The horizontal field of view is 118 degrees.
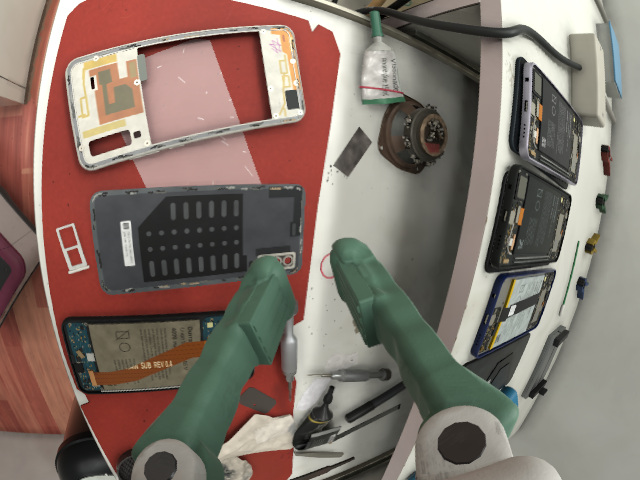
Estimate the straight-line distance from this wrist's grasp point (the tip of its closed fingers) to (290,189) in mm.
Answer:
109

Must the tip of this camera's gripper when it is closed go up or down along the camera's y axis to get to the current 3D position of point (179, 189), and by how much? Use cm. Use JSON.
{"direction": "up", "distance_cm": 4.9}

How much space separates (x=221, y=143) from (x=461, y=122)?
258 mm

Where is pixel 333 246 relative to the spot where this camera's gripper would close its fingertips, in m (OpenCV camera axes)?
(0.009, -0.013, -0.012)

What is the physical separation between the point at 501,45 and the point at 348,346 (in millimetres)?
298

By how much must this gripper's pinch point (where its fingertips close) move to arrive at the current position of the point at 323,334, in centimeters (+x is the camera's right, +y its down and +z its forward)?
(0.7, 7.4, 15.1)

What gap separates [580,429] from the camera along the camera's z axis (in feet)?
1.31

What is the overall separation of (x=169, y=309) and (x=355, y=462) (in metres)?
0.39

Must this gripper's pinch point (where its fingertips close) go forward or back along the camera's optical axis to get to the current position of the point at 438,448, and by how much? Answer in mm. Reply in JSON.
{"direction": "back", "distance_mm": 90}

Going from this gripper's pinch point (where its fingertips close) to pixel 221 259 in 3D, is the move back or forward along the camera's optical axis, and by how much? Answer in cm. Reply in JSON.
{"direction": "forward", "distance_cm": 8.1}

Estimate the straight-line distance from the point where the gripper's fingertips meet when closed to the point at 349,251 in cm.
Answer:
2.5

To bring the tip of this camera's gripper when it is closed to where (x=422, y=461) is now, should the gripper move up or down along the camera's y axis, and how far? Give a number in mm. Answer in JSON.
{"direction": "down", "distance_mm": 24}

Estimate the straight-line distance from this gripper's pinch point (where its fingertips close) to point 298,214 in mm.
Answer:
108

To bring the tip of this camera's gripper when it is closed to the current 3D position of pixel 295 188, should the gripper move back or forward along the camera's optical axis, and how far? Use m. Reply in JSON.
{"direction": "forward", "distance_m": 0.095}

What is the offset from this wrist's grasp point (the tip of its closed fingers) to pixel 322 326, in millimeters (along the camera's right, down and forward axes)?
(6, 65, 147)

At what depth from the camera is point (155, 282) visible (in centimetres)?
19.5

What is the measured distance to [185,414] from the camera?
0.07 meters

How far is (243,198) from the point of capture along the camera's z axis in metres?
0.21

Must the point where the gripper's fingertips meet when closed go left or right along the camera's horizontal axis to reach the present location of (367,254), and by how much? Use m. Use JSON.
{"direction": "right", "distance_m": 0.022}

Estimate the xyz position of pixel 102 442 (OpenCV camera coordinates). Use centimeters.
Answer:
(-20.3, 18.9, 19.6)
